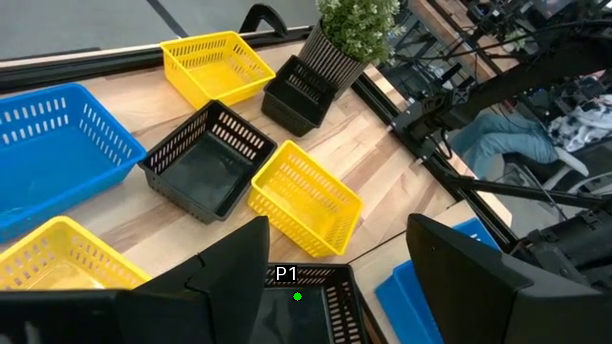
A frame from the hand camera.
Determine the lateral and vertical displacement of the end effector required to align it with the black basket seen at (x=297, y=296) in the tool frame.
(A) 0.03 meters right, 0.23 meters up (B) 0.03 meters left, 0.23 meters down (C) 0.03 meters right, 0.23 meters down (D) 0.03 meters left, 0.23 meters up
(B) 0.03 meters left, 0.23 meters down
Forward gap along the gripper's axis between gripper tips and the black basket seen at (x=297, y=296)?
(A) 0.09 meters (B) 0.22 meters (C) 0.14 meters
(B) 0.22 meters
